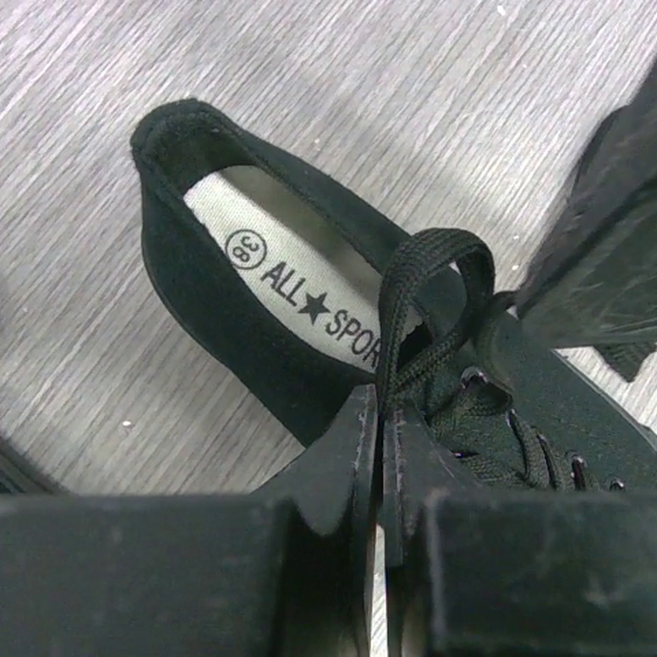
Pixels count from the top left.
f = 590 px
**Relative to where the hand is now, is the shoe at (270, 249) left or right?**
Compared with the jaws, the shoe at (270, 249) is off to the left.

**How far forward, along the gripper's axis, is the shoe at (270, 249) from the tips of the jaws, in metres? Round it.**
The approach depth from the fingertips to the shoe at (270, 249) is about 0.05 m.

